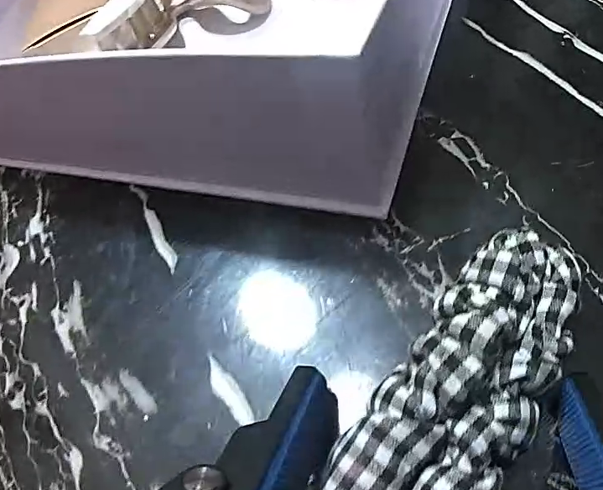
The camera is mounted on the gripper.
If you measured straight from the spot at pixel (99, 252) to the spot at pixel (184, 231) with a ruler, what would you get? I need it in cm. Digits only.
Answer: 3.3
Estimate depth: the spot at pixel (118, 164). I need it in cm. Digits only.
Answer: 17.7
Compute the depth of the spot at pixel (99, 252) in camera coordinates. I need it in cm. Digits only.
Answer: 16.8
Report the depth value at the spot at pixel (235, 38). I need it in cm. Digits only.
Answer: 21.1
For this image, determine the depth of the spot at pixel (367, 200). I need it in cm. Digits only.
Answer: 14.5
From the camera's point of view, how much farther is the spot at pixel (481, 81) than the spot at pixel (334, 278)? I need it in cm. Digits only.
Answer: 3.0
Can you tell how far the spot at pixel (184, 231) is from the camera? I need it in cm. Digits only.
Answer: 16.4
